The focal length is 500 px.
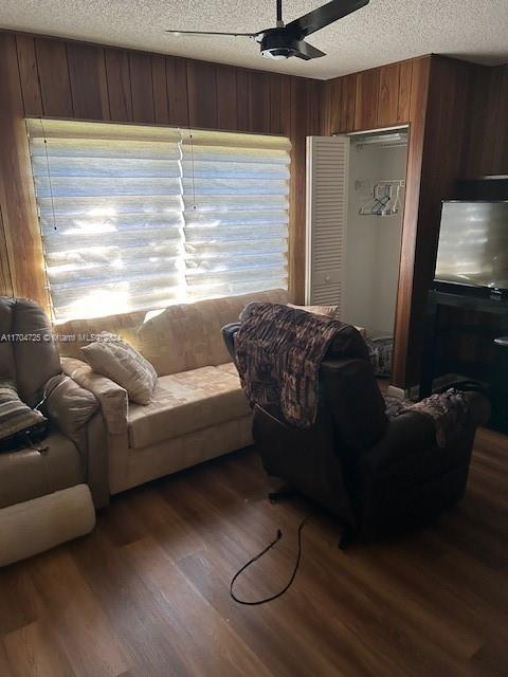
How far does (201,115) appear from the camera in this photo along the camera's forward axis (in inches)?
138

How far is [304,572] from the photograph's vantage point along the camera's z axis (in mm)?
2164

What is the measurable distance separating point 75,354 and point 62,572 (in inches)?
51.9

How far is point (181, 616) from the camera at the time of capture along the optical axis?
6.39 ft

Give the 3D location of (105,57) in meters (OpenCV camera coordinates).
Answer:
(-0.90, -1.71, 3.03)

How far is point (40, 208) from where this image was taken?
9.73 ft

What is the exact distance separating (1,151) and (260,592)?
8.68 feet

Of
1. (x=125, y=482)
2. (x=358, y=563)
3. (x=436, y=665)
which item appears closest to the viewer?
(x=436, y=665)

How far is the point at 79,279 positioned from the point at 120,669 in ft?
7.20

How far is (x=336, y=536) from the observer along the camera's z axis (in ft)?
7.85

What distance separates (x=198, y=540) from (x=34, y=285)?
1.79 metres

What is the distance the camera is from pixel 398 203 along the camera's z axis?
447 cm

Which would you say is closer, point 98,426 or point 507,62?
point 98,426

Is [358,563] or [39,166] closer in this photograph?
[358,563]

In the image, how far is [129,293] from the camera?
3.41m

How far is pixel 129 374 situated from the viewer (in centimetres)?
277

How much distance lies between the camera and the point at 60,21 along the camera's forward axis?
2594mm

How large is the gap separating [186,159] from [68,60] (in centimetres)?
92

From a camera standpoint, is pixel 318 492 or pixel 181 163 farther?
pixel 181 163

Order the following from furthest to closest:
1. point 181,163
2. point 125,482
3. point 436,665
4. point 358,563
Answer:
point 181,163 > point 125,482 > point 358,563 > point 436,665

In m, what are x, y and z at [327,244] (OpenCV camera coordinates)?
(0.61, -0.78, 4.12)

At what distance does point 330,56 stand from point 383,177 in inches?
62.2

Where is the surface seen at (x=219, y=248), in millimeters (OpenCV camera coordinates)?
(-261, -688, 3785)
